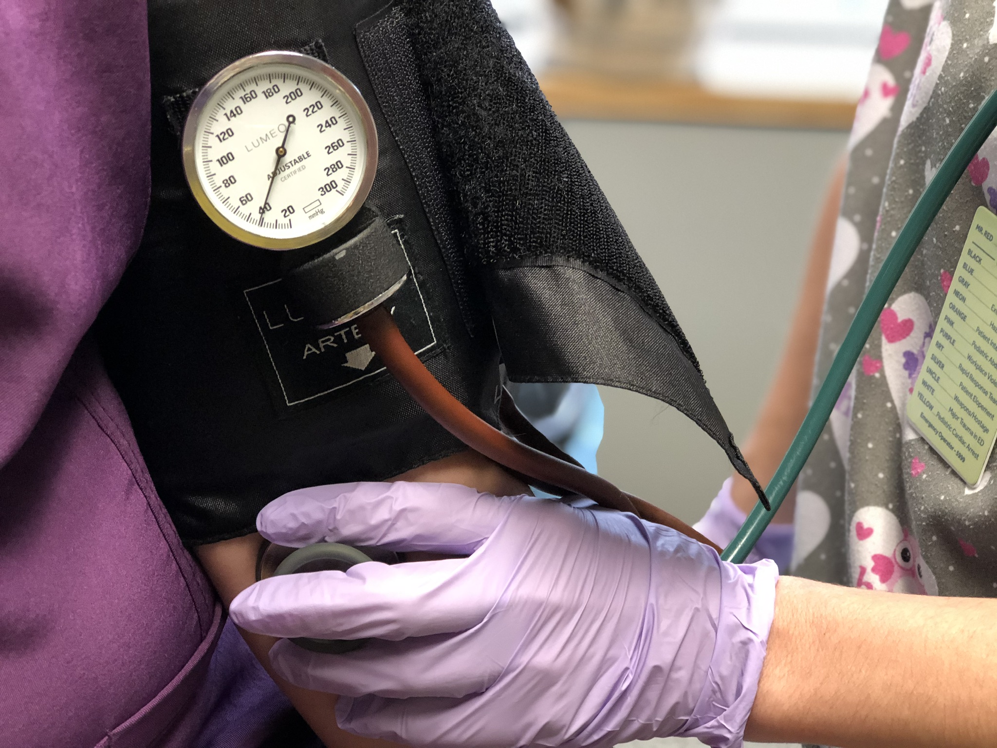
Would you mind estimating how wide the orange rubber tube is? It measures about 0.9 centimetres.
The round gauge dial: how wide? Looks like 5.8 centimetres.
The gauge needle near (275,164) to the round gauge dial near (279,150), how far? Best guess: 0.5 centimetres.
